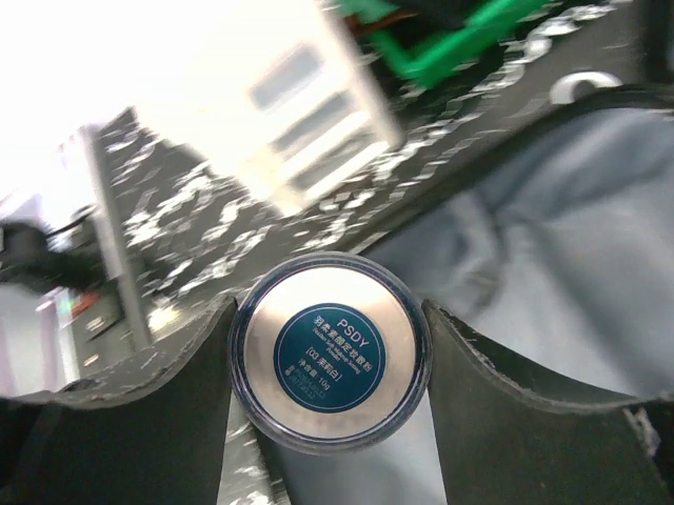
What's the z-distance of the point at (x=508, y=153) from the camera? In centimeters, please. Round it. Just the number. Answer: 32
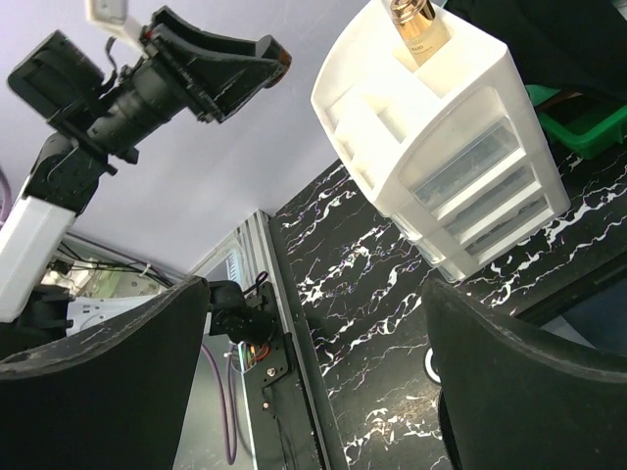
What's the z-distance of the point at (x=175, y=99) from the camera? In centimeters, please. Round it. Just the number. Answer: 38
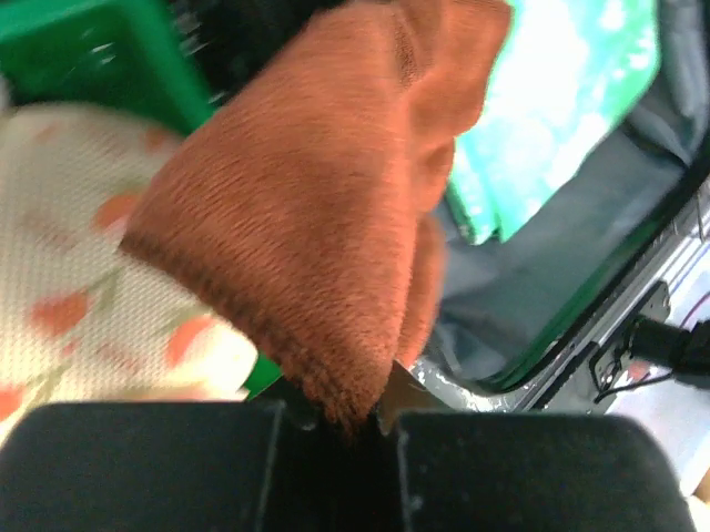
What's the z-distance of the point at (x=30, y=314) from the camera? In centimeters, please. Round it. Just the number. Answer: 18
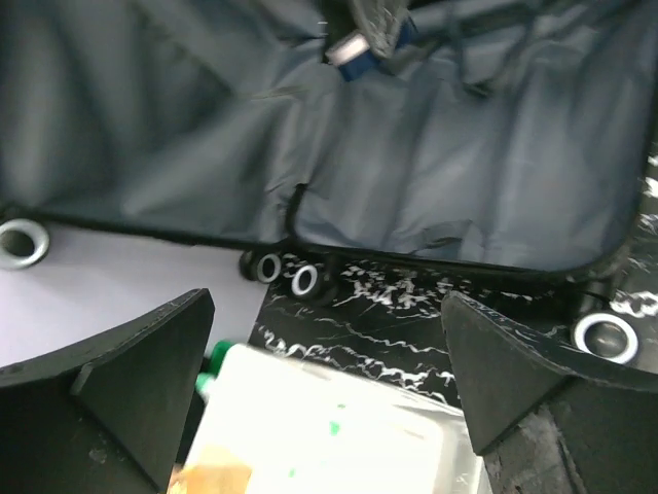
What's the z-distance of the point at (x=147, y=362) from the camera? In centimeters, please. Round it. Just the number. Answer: 10
